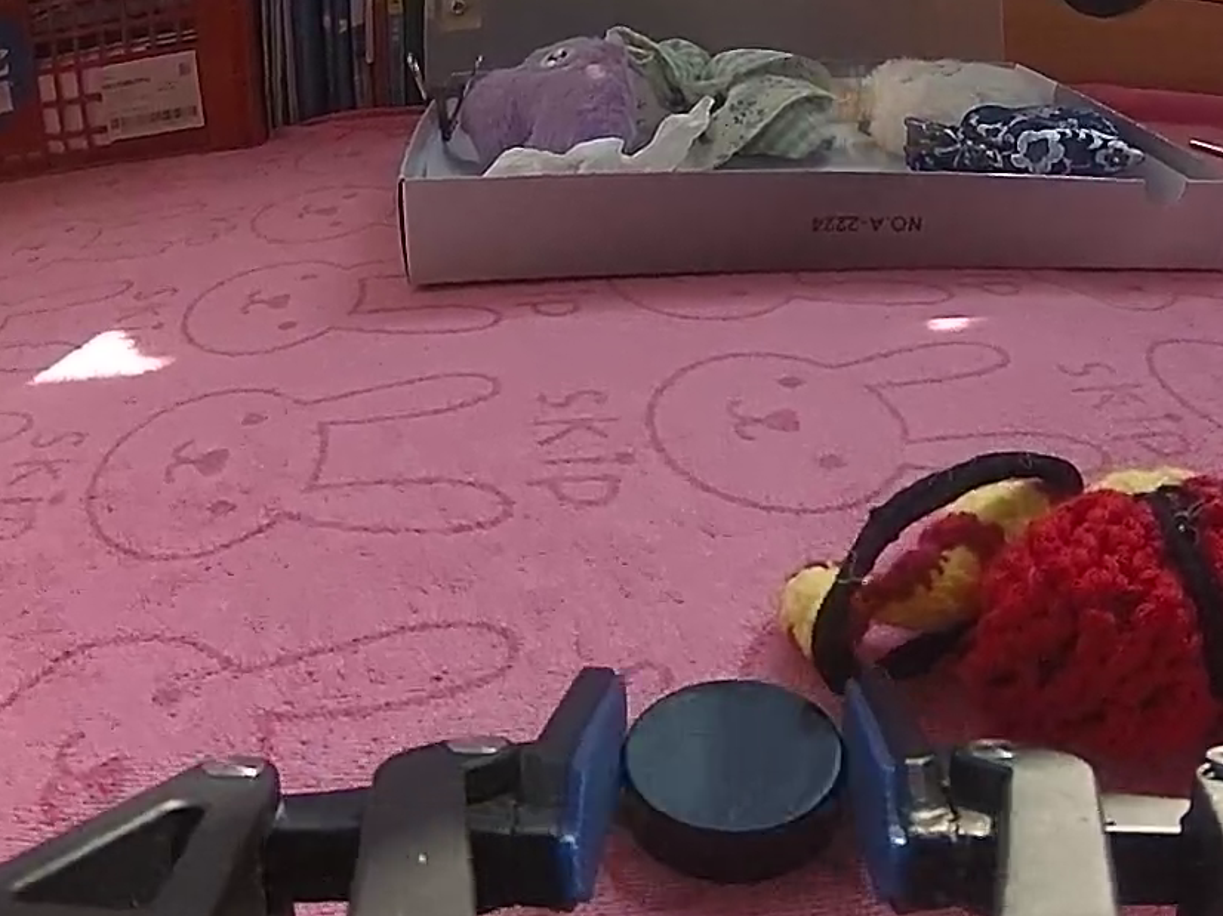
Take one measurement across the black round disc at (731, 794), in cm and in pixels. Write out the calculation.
Actual size: about 2.9 cm
Edge pixels: (724, 884), (741, 679)
Size in pixels = sqrt((741 - 724)^2 + (884 - 679)^2) = 206 px
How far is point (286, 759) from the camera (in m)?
0.166
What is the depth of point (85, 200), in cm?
47.0
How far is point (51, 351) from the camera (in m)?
0.305
